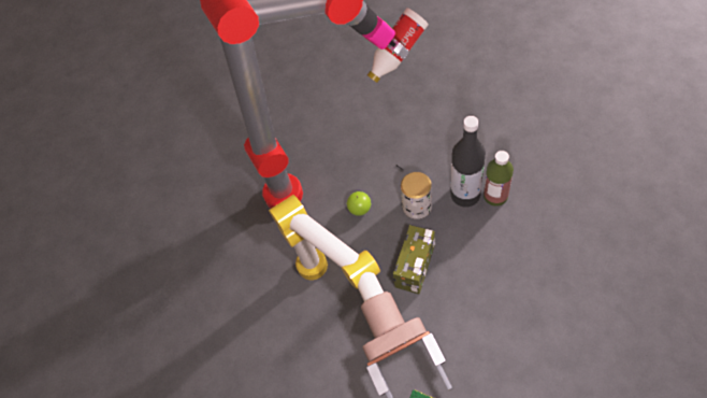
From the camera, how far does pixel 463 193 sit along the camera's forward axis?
4.758ft

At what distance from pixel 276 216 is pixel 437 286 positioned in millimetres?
428

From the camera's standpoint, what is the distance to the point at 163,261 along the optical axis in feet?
5.025

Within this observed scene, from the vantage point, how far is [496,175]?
4.559ft

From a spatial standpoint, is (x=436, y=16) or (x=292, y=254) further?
(x=436, y=16)

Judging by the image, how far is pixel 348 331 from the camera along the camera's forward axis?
1.380 metres

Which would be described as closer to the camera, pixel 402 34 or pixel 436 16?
pixel 402 34

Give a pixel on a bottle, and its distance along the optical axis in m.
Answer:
[404, 37], 1.335 m

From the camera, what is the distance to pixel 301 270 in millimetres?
1434

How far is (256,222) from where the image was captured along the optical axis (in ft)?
5.112

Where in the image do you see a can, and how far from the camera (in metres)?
(416,195), 1.414 metres

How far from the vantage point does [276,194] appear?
1.525m

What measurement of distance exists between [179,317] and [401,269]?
53.9cm

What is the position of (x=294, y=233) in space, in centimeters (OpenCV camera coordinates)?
(-12.3, 7.4, 127.6)

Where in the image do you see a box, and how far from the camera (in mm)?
(414, 259), 1362 mm

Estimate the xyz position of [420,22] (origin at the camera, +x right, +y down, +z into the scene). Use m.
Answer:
(0.149, -0.393, 1.330)

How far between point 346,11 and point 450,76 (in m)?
0.641

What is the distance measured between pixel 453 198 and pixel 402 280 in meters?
0.272

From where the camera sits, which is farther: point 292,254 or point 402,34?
point 292,254

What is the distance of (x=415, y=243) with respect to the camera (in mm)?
1382
